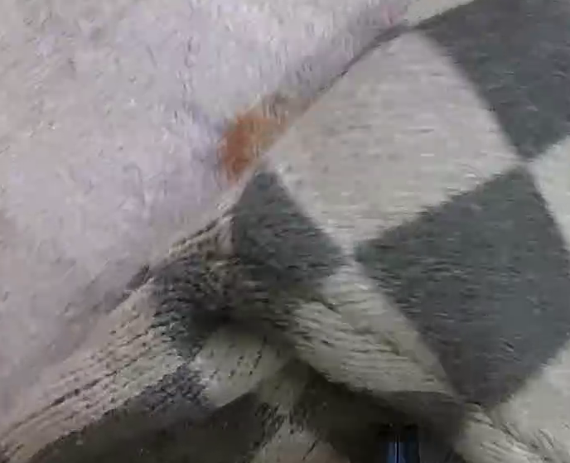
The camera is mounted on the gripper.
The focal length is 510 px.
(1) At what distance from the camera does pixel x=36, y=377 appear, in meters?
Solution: about 0.113 meters
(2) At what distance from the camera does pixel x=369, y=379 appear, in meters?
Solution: about 0.105 meters
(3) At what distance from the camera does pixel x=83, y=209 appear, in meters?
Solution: about 0.126 meters
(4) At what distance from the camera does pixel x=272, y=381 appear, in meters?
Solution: about 0.112 meters
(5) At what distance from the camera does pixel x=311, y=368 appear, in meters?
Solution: about 0.112 meters
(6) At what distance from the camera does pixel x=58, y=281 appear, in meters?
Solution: about 0.121 meters
